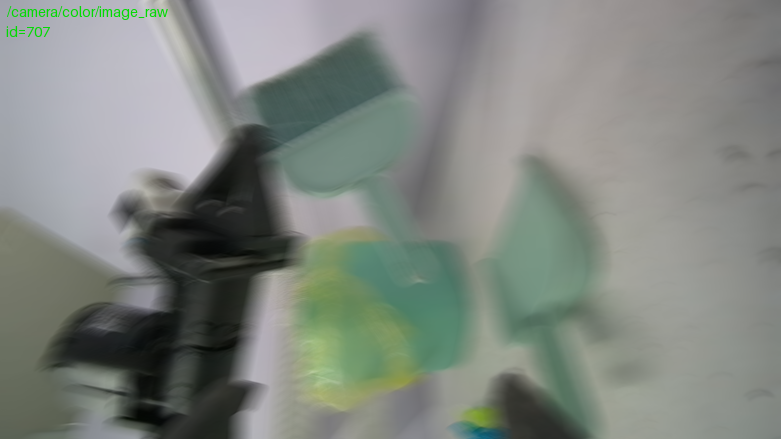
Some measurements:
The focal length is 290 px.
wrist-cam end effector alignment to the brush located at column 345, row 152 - left 1 cm, then up 3 cm
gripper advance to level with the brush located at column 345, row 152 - 16 cm
